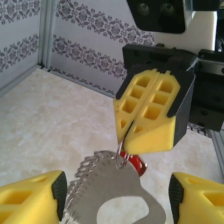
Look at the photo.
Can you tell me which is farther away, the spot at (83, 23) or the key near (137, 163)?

spot at (83, 23)

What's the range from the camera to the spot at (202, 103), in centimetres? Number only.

16.3

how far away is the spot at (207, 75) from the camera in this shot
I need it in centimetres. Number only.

15.2

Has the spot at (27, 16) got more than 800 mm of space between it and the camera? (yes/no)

No

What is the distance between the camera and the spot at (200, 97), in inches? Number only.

6.3

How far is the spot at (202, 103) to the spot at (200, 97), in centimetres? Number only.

0.7

